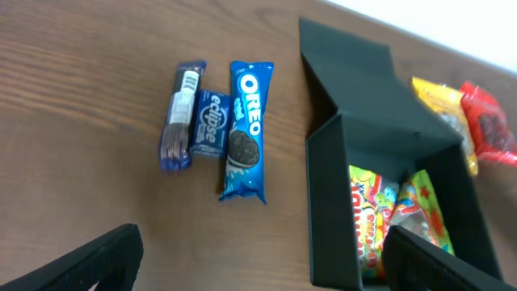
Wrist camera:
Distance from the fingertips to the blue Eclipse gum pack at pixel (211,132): 21.5 cm.
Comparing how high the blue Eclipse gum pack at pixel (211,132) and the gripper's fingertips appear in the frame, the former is higher.
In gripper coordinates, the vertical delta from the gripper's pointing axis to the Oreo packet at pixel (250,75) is 0.6 cm up.
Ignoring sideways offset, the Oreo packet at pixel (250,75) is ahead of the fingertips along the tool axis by 26.5 cm.
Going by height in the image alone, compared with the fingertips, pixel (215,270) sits lower.
